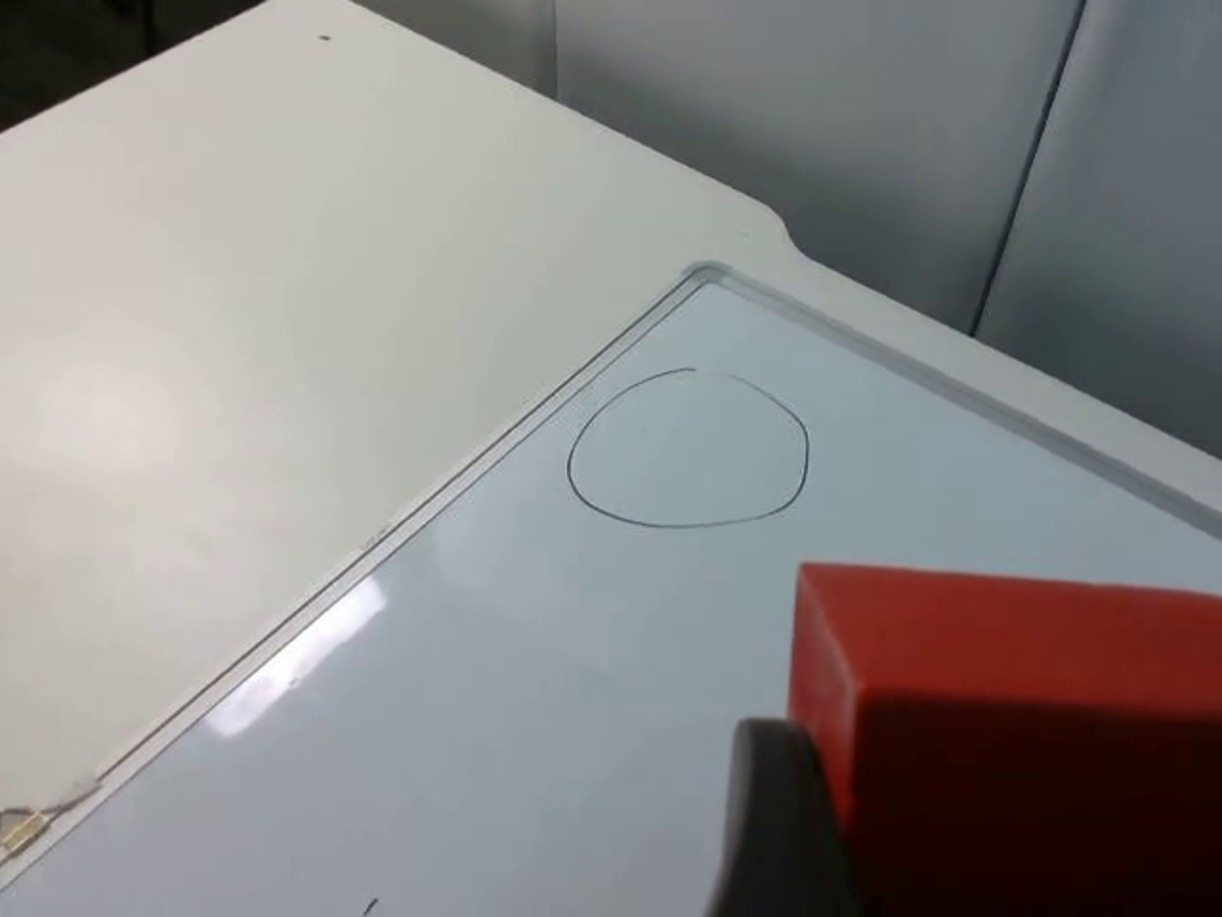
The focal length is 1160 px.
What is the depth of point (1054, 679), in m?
0.094
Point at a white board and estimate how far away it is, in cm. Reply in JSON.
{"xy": [493, 736], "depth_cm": 54.0}
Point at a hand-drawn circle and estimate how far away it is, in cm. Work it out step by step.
Location: (694, 447)
Edge pixels: (573, 447), (808, 447)
Apparent size = 808 - 573 = 235 px
Real size ≈ 13.3 cm
Depth = focal length * real size / apparent size = 1160 * 13.3 / 235 = 65.7 cm
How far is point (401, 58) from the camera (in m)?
0.933
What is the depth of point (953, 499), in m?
0.636
